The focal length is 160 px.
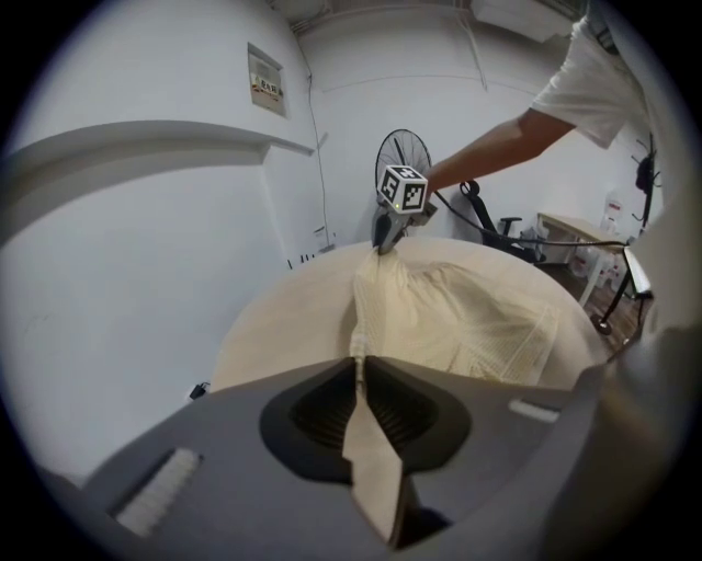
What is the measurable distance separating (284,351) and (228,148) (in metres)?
1.107

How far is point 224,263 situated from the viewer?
728 millimetres

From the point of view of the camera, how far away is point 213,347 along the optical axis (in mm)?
630

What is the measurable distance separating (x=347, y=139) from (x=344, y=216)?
76.7cm

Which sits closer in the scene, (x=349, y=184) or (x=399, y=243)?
(x=399, y=243)

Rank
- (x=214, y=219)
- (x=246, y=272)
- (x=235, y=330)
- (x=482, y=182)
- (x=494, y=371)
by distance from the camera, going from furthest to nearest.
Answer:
1. (x=482, y=182)
2. (x=246, y=272)
3. (x=214, y=219)
4. (x=235, y=330)
5. (x=494, y=371)

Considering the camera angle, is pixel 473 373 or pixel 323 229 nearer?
pixel 473 373

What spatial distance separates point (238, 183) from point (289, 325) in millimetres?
939

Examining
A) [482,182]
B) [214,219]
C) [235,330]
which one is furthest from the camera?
[482,182]

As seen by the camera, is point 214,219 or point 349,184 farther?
point 349,184

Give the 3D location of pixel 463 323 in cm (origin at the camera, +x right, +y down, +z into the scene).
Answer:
(21.3, 9.0, 28.1)

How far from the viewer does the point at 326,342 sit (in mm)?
315

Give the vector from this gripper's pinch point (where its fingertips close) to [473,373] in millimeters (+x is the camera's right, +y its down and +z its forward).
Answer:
(173, 91, 87)

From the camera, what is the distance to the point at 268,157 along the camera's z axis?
90.0 cm

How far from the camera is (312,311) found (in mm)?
409

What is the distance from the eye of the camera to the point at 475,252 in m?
0.554

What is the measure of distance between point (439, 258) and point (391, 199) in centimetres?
35.0

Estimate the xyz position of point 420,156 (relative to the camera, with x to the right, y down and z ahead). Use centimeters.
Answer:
(56.1, -102.7, 114.7)

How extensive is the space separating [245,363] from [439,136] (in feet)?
6.545

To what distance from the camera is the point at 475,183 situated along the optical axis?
41.38 inches

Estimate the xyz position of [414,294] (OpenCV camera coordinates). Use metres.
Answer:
(0.146, 0.040, 0.387)

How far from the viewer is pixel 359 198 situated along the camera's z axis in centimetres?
157.6

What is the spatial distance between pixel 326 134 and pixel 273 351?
182.8 cm

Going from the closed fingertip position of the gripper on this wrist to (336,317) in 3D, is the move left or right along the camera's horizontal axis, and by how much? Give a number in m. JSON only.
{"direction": "left", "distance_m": 0.049}

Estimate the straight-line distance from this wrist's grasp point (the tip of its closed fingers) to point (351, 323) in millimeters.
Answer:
244

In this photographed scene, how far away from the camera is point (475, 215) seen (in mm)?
1439

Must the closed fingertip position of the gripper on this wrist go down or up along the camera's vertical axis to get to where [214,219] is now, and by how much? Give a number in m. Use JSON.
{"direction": "up", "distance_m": 0.346}
